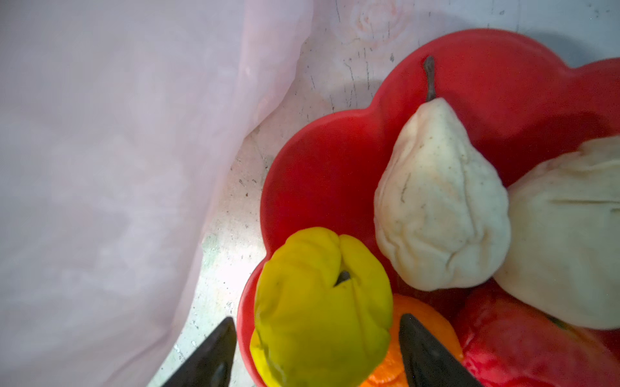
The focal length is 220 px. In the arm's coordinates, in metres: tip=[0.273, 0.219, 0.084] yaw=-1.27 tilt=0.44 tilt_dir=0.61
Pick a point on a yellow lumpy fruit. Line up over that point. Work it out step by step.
Yellow lumpy fruit: at (318, 308)
Going straight down, the gripper lands at: (312, 322)
Offset right in the image ≈ 0.004 m
Offset up in the image ≈ 0.012 m
Image right, in the arm's axes = (cos(yaw), sin(yaw)) = (cos(-1.27), sin(-1.27)) = (0.296, -0.955)
Image up, in the arm's axes = (-sin(yaw), cos(yaw)) = (0.955, 0.296)
Move = offset right × image right + offset up × image up = 0.004 × (0.296, -0.955) + 0.012 × (0.955, 0.296) = (0.013, 0.000) m
New position = tip + move = (0.273, 0.219) + (0.013, 0.000) = (0.286, 0.219) m
Length of the move = √(0.013² + 0.000²) = 0.013 m
Already lined up (within 0.02 m)? 0.013 < 0.02, so yes
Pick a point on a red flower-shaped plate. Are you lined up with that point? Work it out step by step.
Red flower-shaped plate: at (318, 174)
Going straight down, the gripper lands at: (312, 322)
Offset right in the image ≈ -0.003 m
Offset up in the image ≈ 0.063 m
Image right, in the arm's axes = (cos(yaw), sin(yaw)) = (cos(-1.27), sin(-1.27)) = (0.296, -0.955)
Image up, in the arm's axes = (-sin(yaw), cos(yaw)) = (0.955, 0.296)
Move = offset right × image right + offset up × image up = -0.003 × (0.296, -0.955) + 0.063 × (0.955, 0.296) = (0.059, 0.022) m
New position = tip + move = (0.273, 0.219) + (0.059, 0.022) = (0.332, 0.241) m
Length of the move = √(0.059² + 0.022²) = 0.063 m
Lined up (within 0.02 m)? 0.063 ≥ 0.02, so no
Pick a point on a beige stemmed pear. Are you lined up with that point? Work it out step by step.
Beige stemmed pear: at (440, 207)
Going straight down, the gripper lands at: (312, 322)
Offset right in the image ≈ 0.054 m
Offset up in the image ≈ 0.048 m
Image right, in the arm's axes = (cos(yaw), sin(yaw)) = (cos(-1.27), sin(-1.27)) = (0.296, -0.955)
Image up, in the arm's axes = (-sin(yaw), cos(yaw)) = (0.955, 0.296)
Move = offset right × image right + offset up × image up = 0.054 × (0.296, -0.955) + 0.048 × (0.955, 0.296) = (0.062, -0.037) m
New position = tip + move = (0.273, 0.219) + (0.062, -0.037) = (0.335, 0.182) m
Length of the move = √(0.062² + (-0.037)²) = 0.072 m
Lined up (within 0.02 m)? 0.072 ≥ 0.02, so no
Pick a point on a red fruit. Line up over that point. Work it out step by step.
Red fruit: at (523, 341)
Going straight down, the gripper lands at: (312, 322)
Offset right in the image ≈ 0.092 m
Offset up in the image ≈ -0.007 m
Image right, in the arm's axes = (cos(yaw), sin(yaw)) = (cos(-1.27), sin(-1.27)) = (0.296, -0.955)
Image up, in the arm's axes = (-sin(yaw), cos(yaw)) = (0.955, 0.296)
Move = offset right × image right + offset up × image up = 0.092 × (0.296, -0.955) + (-0.007) × (0.955, 0.296) = (0.021, -0.090) m
New position = tip + move = (0.273, 0.219) + (0.021, -0.090) = (0.294, 0.129) m
Length of the move = √(0.021² + (-0.090)²) = 0.092 m
Already lined up (within 0.02 m)? 0.092 ≥ 0.02, so no
